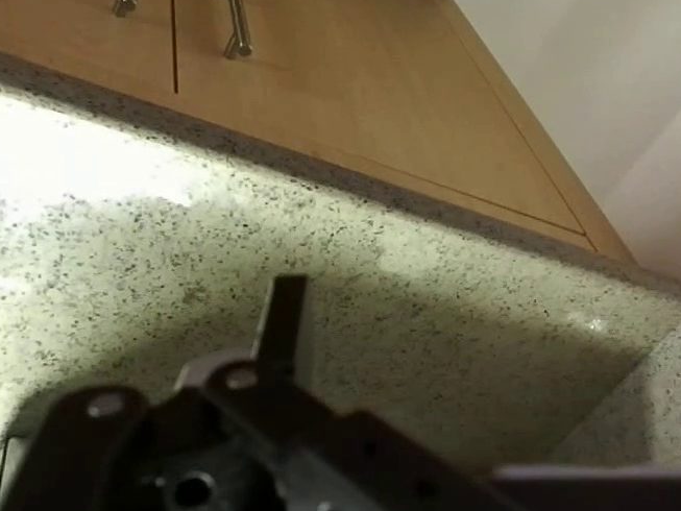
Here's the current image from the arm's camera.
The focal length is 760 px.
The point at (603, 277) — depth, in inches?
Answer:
24.1 in.
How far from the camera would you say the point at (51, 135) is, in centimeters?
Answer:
44.7 cm or so.
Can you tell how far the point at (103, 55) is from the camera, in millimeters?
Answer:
It's roughly 547 mm from the lens.
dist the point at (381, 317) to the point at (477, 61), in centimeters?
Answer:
It's about 54.7 cm.
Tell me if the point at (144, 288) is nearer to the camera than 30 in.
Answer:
Yes.
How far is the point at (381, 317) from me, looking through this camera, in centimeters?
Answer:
Its depth is about 59.1 cm.
